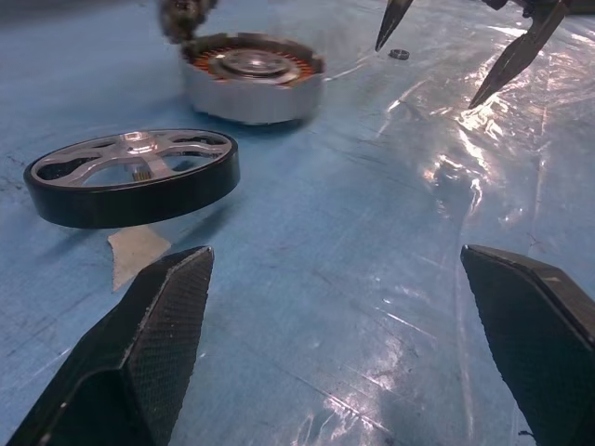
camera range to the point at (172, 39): 9.2 in
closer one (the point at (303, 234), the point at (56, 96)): The point at (303, 234)
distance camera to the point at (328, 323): 5.2 in
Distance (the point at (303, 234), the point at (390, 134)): 4.6 in
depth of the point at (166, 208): 5.1 in
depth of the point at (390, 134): 9.5 in
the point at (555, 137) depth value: 10.4 in
